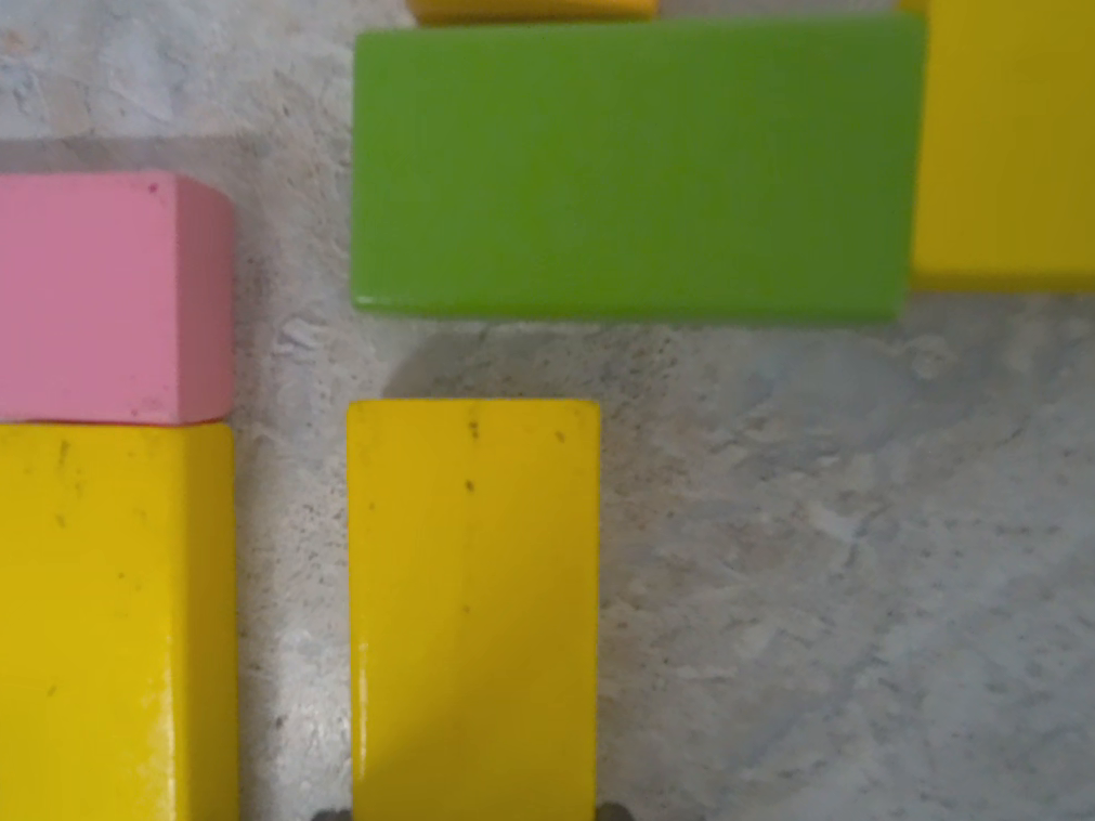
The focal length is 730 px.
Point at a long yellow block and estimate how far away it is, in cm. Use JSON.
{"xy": [470, 480], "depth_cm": 8.3}
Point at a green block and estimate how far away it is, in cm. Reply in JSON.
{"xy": [586, 169], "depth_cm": 8.0}
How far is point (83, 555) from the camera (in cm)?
9.4
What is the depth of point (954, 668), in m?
0.092
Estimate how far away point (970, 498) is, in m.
0.090
